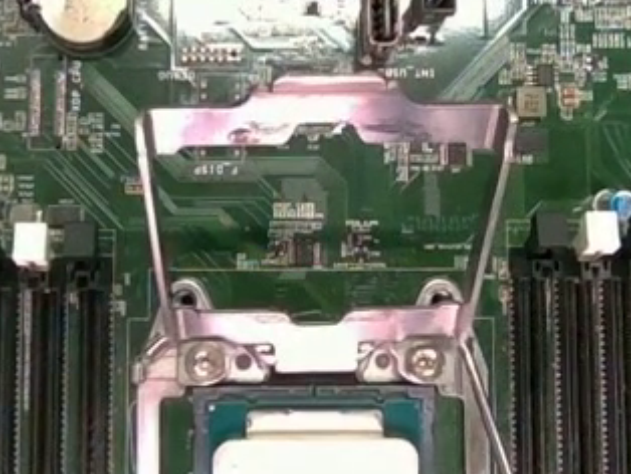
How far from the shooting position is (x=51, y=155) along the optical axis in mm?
173

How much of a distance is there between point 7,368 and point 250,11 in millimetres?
95

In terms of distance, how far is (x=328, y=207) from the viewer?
0.18 meters

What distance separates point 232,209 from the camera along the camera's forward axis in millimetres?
176

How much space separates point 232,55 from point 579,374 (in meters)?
0.10

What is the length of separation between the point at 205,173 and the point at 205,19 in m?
0.04

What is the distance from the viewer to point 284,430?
168mm

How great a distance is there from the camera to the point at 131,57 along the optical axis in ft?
0.57

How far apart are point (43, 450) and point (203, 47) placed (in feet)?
0.31

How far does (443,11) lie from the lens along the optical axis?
0.18m

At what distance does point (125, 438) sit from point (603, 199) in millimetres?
117

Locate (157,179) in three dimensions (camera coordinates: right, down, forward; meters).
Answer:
(-0.035, -0.013, 0.175)

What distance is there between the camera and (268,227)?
17.6 centimetres

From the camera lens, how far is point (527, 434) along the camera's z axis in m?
0.18

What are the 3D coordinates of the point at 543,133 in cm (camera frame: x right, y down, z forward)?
(5.1, -2.3, 18.1)

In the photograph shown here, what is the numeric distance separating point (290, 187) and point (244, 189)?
0.01 meters

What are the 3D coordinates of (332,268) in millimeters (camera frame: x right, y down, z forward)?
(4, 7, 177)

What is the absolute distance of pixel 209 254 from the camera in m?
0.17
